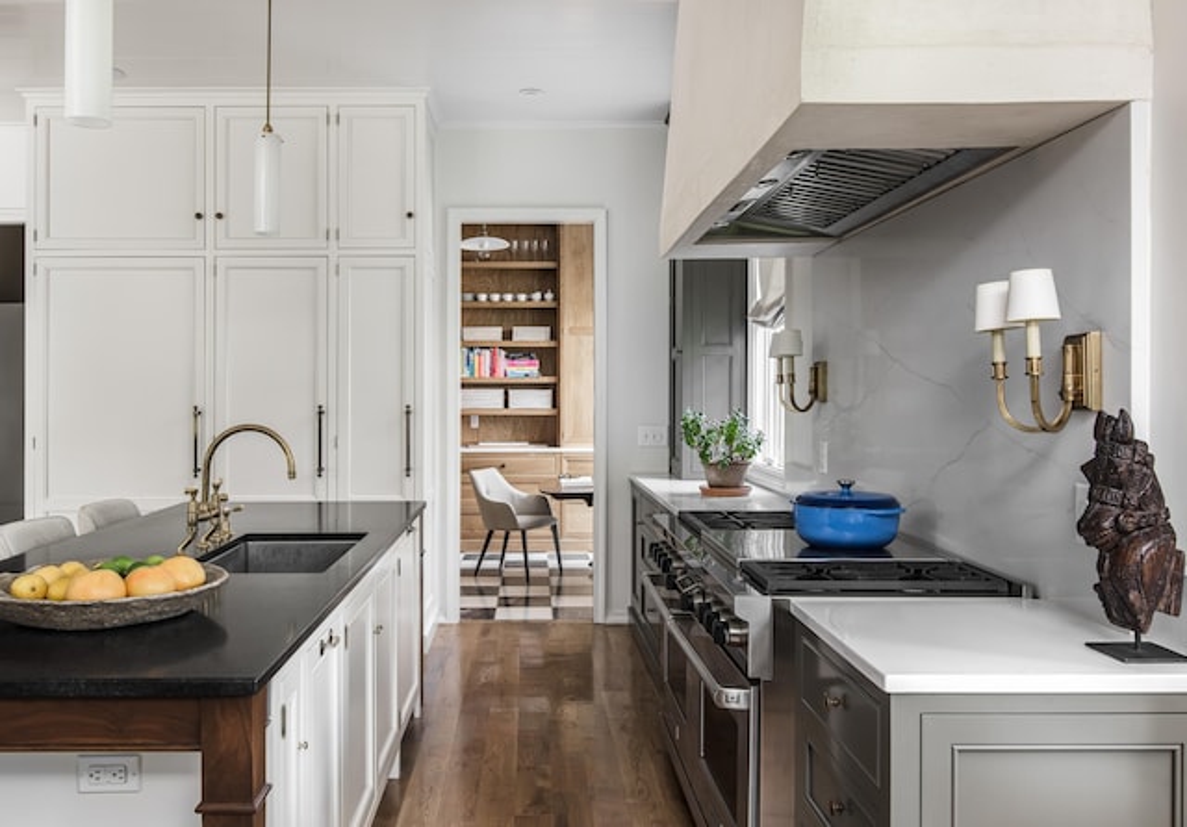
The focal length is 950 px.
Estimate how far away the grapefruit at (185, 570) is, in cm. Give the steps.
Edges: (158, 566), (204, 566)
Real size ≈ 8.7 cm
Size in the image = 204 - 158 = 46 px
Depth = focal length * real size / size in the image = 950 * 8.7 / 46 = 179.7 cm
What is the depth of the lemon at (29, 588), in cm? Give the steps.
Edges: (9, 586), (48, 586)
Real size ≈ 7.1 cm
Size in the image = 48 - 9 = 39 px
Depth = focal length * real size / size in the image = 950 * 7.1 / 39 = 172.9 cm
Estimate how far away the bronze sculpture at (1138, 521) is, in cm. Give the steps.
Edges: (1121, 409), (1141, 662)
Real size ≈ 39.5 cm
Size in the image = sqrt((1141 - 1121)^2 + (662 - 409)^2) = 254 px
Depth = focal length * real size / size in the image = 950 * 39.5 / 254 = 147.7 cm
